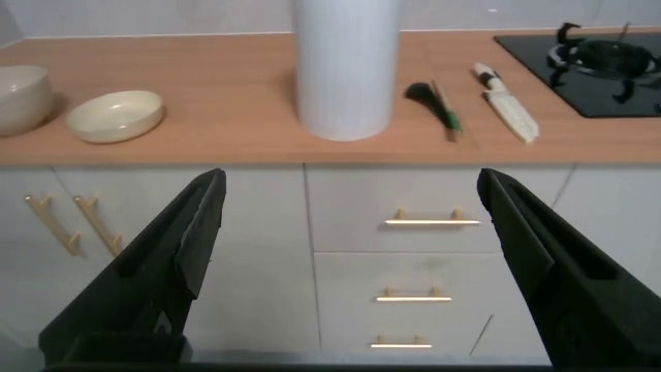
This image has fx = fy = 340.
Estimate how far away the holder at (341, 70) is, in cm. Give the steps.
Actual size ≈ 13.1 cm
Edge pixels: (296, 70), (396, 70)
Apparent size = 396 − 296 = 100 px
Depth = focal length × actual size ÷ apparent size = 340 × 13.1 ÷ 100 = 44.5 cm
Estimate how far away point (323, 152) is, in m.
0.461
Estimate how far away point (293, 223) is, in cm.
57.4
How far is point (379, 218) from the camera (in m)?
0.562
